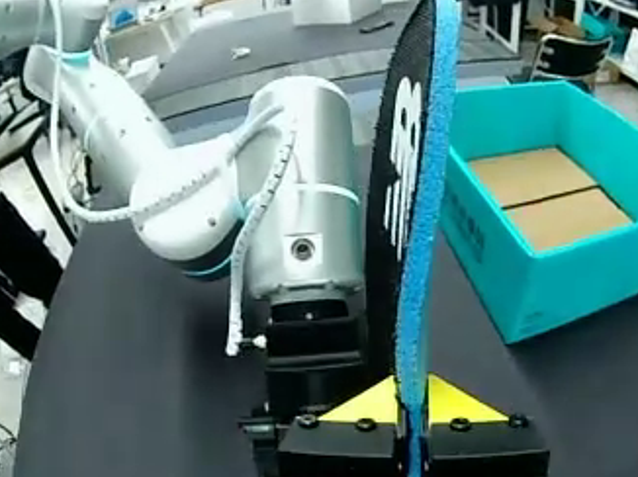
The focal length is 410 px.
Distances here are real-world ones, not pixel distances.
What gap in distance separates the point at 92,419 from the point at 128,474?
96 mm

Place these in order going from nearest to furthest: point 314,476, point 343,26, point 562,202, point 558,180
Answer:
point 314,476, point 562,202, point 558,180, point 343,26

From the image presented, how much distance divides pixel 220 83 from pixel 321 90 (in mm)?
1041

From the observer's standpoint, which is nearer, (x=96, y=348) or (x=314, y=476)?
(x=314, y=476)

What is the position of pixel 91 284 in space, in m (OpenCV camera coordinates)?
(-0.388, 0.076, 0.613)

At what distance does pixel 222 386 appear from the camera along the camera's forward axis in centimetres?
43.8

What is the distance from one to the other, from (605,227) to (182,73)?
1519 mm

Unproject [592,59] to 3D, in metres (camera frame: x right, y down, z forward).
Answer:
(0.970, -0.674, 1.163)

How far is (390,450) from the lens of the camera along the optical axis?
3.06 inches

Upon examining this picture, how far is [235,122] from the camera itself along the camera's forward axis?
1115 mm

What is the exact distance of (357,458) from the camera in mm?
77

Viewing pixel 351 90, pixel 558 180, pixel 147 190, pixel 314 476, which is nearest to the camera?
pixel 314 476

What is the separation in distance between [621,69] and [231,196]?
11.713 ft

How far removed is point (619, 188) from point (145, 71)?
2624 millimetres

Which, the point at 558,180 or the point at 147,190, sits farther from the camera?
the point at 558,180

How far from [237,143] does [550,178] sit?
1.678 feet

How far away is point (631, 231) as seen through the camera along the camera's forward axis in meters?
0.308

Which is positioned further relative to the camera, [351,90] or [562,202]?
[351,90]

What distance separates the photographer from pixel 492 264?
0.400 metres

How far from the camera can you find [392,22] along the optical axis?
1549 millimetres

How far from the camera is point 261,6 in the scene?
3756 millimetres

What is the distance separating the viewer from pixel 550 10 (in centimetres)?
337.7

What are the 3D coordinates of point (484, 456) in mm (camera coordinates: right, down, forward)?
(31, 45, 69)
